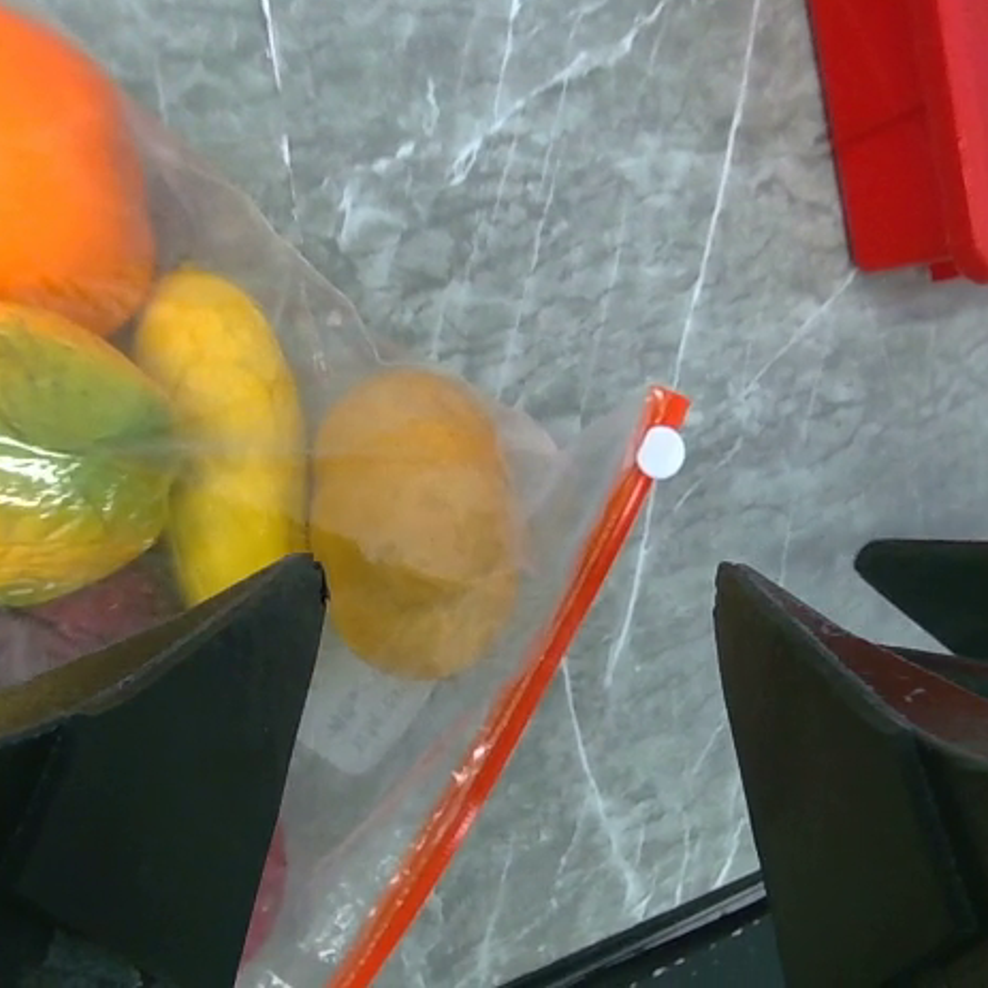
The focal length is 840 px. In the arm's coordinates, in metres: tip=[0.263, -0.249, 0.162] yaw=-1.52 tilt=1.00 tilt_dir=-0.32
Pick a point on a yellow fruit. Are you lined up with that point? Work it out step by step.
Yellow fruit: at (412, 498)
Spot straight below the gripper: (378, 551)
Error right in the picture ≈ 0.009 m
Error up in the picture ≈ 0.015 m
Picture right, in the arm's axes = (cos(yaw), sin(yaw)) = (cos(-1.52), sin(-1.52)) = (0.051, -0.999)
Picture up, in the arm's axes = (-sin(yaw), cos(yaw)) = (0.999, 0.051)
Move = error right × picture right + error up × picture up = 0.009 × (0.051, -0.999) + 0.015 × (0.999, 0.051) = (0.015, -0.008) m
Goal = tip + move = (0.263, -0.249) + (0.015, -0.008) = (0.278, -0.257) m
Length of the move = √(0.015² + (-0.008)²) = 0.017 m
Lined up (within 0.02 m)? 0.017 < 0.02, so yes
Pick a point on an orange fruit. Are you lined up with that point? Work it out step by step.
Orange fruit: at (5, 156)
Spot straight below the gripper: (378, 551)
Error right in the picture ≈ -0.086 m
Error up in the picture ≈ 0.085 m
Picture right, in the arm's axes = (cos(yaw), sin(yaw)) = (cos(-1.52), sin(-1.52)) = (0.051, -0.999)
Picture up, in the arm's axes = (-sin(yaw), cos(yaw)) = (0.999, 0.051)
Move = error right × picture right + error up × picture up = -0.086 × (0.051, -0.999) + 0.085 × (0.999, 0.051) = (0.081, 0.090) m
Goal = tip + move = (0.263, -0.249) + (0.081, 0.090) = (0.344, -0.159) m
Length of the move = √(0.081² + 0.090²) = 0.121 m
Lined up (within 0.02 m)? 0.121 ≥ 0.02, so no
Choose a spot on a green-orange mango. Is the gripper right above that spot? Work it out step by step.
Green-orange mango: at (24, 459)
Spot straight below the gripper: (378, 551)
Error right in the picture ≈ -0.079 m
Error up in the picture ≈ 0.021 m
Picture right, in the arm's axes = (cos(yaw), sin(yaw)) = (cos(-1.52), sin(-1.52)) = (0.051, -0.999)
Picture up, in the arm's axes = (-sin(yaw), cos(yaw)) = (0.999, 0.051)
Move = error right × picture right + error up × picture up = -0.079 × (0.051, -0.999) + 0.021 × (0.999, 0.051) = (0.017, 0.080) m
Goal = tip + move = (0.263, -0.249) + (0.017, 0.080) = (0.280, -0.169) m
Length of the move = √(0.017² + 0.080²) = 0.082 m
Lined up (within 0.02 m)? 0.082 ≥ 0.02, so no
